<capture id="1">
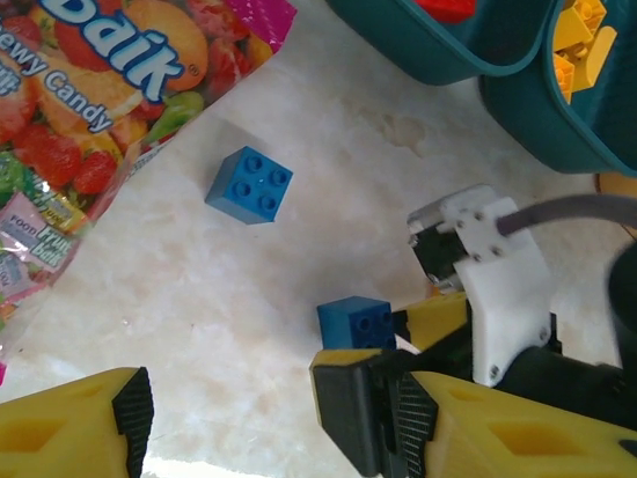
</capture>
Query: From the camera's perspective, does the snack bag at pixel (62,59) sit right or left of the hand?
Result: left
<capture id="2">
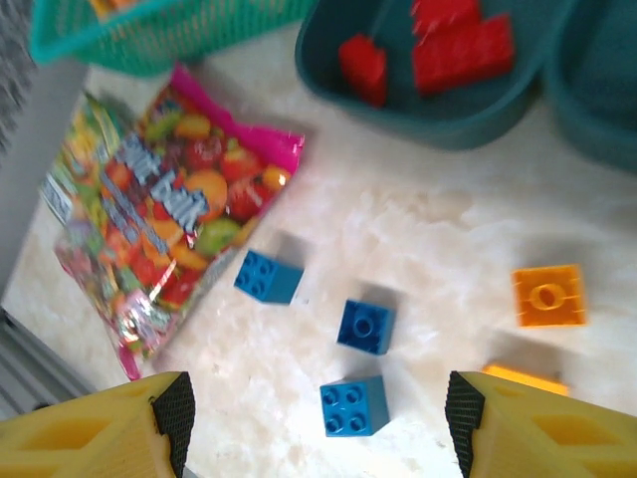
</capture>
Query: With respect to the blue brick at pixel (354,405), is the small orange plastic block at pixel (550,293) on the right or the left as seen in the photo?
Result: right
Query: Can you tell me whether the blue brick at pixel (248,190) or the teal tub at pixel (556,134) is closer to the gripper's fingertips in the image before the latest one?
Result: the blue brick
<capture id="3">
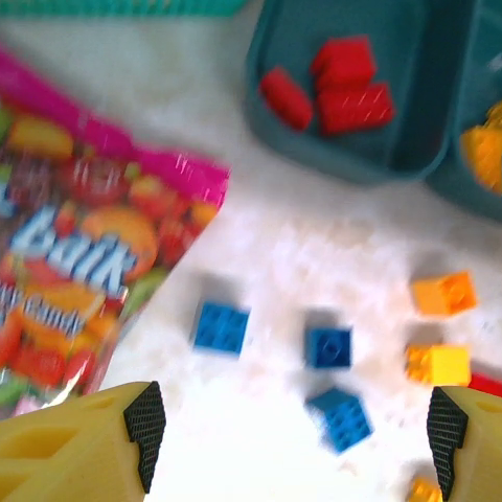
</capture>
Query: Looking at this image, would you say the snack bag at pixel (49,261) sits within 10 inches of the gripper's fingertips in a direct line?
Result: yes
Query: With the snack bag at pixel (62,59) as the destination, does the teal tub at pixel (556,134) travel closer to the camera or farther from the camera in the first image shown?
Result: closer
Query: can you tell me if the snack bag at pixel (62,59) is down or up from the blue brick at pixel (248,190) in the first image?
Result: up
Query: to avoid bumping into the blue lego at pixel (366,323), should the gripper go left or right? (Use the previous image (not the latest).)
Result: left
